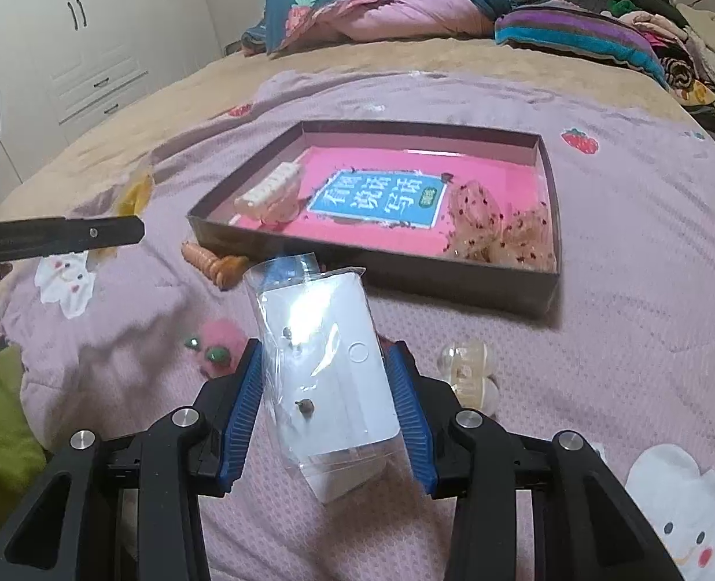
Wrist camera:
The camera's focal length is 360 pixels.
In this photo, of the point at (x=122, y=458) and the point at (x=619, y=268), the more distant one is the point at (x=619, y=268).
In camera coordinates, the point at (x=515, y=113) has a depth of 17.8 in.
The point at (x=371, y=24) lies at roughly 40.8 in from the camera.
The distance from the camera to the point at (x=171, y=25) comes out to 71.6 in.
The point at (x=371, y=24) and the point at (x=444, y=471) sit about 54.9 in from each other.
Relative to the camera, the point at (x=444, y=471) sits at a depth of 2.6 in.
The camera sees the point at (x=544, y=129) at a depth of 16.1 in.
